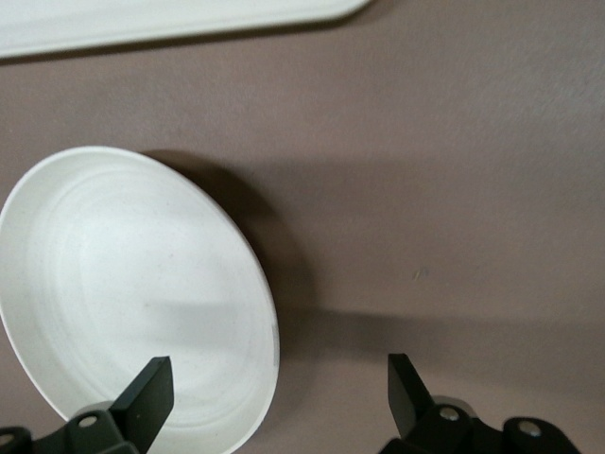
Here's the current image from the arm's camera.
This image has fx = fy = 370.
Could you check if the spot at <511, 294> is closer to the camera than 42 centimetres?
Yes.
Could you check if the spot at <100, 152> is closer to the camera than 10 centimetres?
No.
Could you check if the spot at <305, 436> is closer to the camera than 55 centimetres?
Yes.
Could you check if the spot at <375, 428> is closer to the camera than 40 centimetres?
Yes.
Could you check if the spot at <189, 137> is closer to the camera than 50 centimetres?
Yes.
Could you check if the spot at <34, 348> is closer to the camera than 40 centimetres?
Yes.
